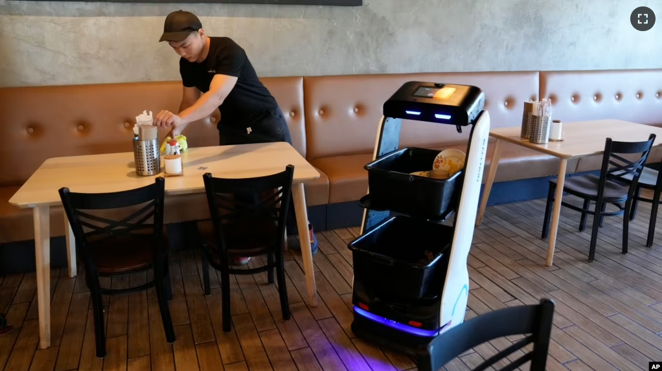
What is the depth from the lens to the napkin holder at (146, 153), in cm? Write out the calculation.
Opposite edges: (143, 124), (148, 176)
True size parallel to the image plane ≈ 23.8 cm
Size in the image = √((148 − 143)² + (176 − 124)²) = 52 px
Focal length ≈ 500 px
Distance from the camera = focal length × true size / size in the image = 500 × 23.8 / 52 = 228.8 cm
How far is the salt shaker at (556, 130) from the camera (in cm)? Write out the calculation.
Opposite edges: (555, 119), (555, 141)
True size parallel to the image plane ≈ 13.7 cm
Size in the image = 141 − 119 = 22 px
Distance from the camera = focal length × true size / size in the image = 500 × 13.7 / 22 = 311.4 cm
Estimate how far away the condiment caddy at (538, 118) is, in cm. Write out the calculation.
Opposite edges: (544, 98), (544, 144)
True size parallel to the image plane ≈ 28.7 cm
Size in the image = 144 − 98 = 46 px
Distance from the camera = focal length × true size / size in the image = 500 × 28.7 / 46 = 312.0 cm
